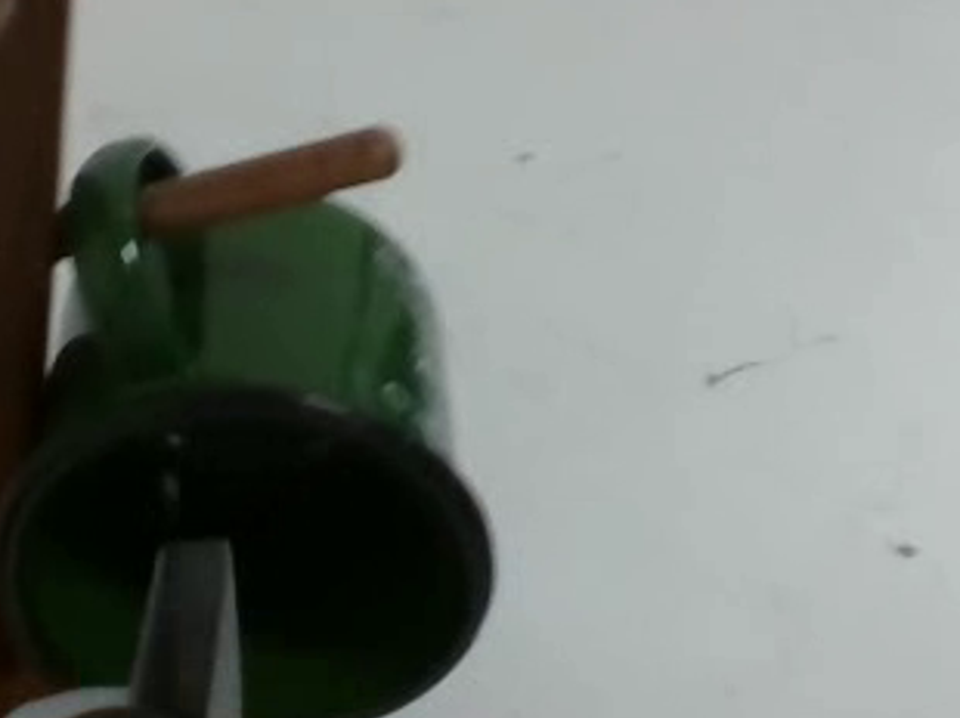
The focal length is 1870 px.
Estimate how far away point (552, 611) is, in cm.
45.6
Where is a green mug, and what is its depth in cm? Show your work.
Location: (243, 391)
Edge pixels: (45, 407), (472, 496)
Size in pixels = √((472 - 45)² + (496 - 407)²) = 436 px
Physical size ≈ 7.7 cm
Distance = focal length · physical size / size in pixels = 1870 · 7.7 / 436 = 33.0 cm
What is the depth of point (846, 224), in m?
0.582
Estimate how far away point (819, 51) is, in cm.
64.5
